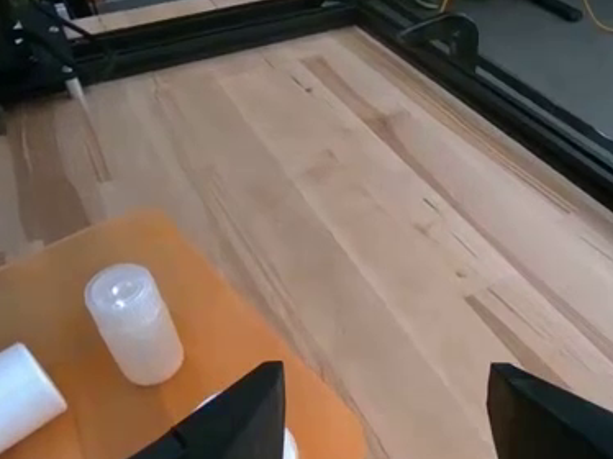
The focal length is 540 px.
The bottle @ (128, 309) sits 240 mm from the camera.
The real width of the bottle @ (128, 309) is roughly 31 mm.
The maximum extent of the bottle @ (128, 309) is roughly 62 mm.
